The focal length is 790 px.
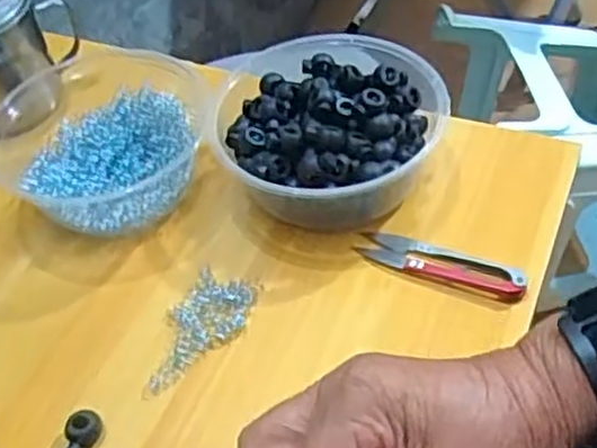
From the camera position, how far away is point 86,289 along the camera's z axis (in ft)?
1.573

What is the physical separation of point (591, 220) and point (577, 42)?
26.7 centimetres

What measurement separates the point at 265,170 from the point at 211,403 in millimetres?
131

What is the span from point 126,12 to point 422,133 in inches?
23.73

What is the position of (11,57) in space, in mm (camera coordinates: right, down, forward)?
(-195, -114, 553)

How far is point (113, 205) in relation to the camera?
19.22 inches

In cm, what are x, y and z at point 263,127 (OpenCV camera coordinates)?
(-2.1, -5.8, 47.4)

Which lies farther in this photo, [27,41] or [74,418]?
[27,41]

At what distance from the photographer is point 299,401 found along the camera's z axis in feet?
1.042

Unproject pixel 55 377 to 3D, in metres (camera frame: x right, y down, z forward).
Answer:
(-0.129, 0.082, 0.435)

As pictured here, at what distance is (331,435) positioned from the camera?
0.288m

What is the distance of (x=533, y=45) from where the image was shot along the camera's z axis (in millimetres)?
916

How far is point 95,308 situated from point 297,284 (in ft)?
0.387

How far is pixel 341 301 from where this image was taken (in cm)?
45.6

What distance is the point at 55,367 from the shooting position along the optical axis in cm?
44.0

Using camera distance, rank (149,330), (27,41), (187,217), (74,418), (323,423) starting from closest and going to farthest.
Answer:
(323,423), (74,418), (149,330), (187,217), (27,41)

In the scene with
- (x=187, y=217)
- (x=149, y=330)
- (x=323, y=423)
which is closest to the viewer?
(x=323, y=423)

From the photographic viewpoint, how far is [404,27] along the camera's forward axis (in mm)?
1661

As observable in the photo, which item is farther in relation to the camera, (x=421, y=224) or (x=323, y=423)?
(x=421, y=224)

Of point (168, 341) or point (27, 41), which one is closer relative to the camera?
point (168, 341)

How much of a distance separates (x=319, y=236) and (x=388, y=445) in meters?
0.203

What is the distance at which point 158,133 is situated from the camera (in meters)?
0.517

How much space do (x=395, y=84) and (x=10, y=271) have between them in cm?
26.3
